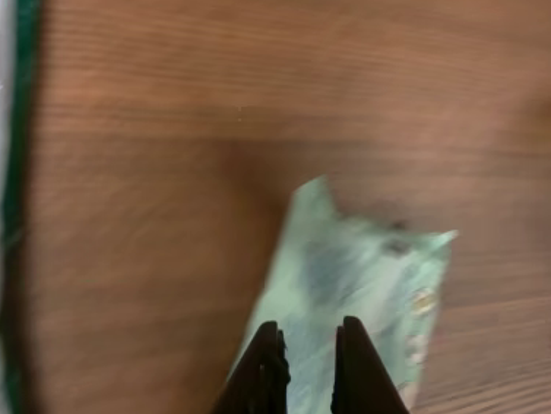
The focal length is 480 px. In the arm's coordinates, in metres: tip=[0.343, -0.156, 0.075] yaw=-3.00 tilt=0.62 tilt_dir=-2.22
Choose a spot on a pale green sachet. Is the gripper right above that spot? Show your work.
Pale green sachet: at (358, 269)
Spot straight below the gripper: (200, 262)
Gap right in the picture: about 0.051 m
Gap up in the picture: about -0.002 m
Picture right, in the arm's axes = (cos(yaw), sin(yaw)) = (cos(-3.00), sin(-3.00)) = (-0.990, -0.141)
Picture up, in the arm's axes = (-sin(yaw), cos(yaw)) = (0.141, -0.990)
Move = gap right * picture right + gap up * picture up = 0.051 * (-0.990, -0.141) + (-0.002) * (0.141, -0.990) = (-0.051, -0.005) m
New position = tip + move = (0.343, -0.156) + (-0.051, -0.005) = (0.292, -0.161) m
Length of the move = sqrt((-0.051)^2 + (-0.005)^2) = 0.051 m
Lined up (within 0.02 m)? 0.051 >= 0.02, so no
